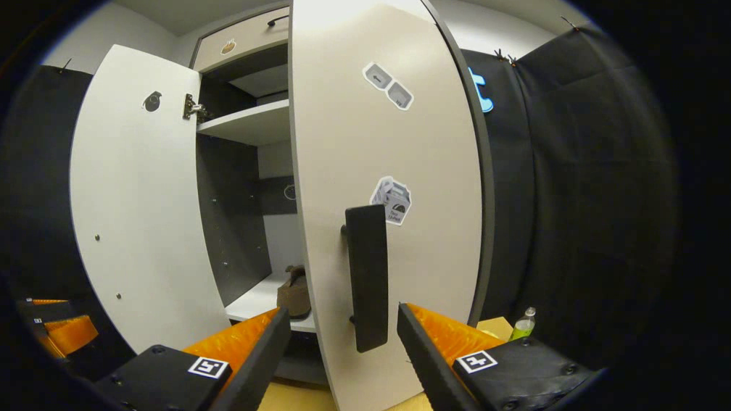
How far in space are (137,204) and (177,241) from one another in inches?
4.22

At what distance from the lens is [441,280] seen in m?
0.292

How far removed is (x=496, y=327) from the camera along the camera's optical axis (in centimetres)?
73.2

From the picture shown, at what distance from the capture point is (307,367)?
41.6cm

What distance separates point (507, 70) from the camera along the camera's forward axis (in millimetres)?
879

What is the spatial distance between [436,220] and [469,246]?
7.9 centimetres

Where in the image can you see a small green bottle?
(523, 323)

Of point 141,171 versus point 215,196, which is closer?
point 141,171

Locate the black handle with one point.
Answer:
(367, 277)

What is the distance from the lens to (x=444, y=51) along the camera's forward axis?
0.913ft

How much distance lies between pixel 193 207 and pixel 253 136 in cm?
25.6

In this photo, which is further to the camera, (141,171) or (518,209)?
(518,209)

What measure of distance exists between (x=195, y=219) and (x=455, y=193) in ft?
1.417

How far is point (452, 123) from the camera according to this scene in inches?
11.10

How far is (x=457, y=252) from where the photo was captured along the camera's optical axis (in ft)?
0.976

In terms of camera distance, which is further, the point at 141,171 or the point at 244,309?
the point at 244,309

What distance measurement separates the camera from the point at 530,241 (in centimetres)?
91.5

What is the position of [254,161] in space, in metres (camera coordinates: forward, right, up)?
(0.611, -0.319, 0.149)

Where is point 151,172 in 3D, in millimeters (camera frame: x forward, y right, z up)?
(237, -319, 58)
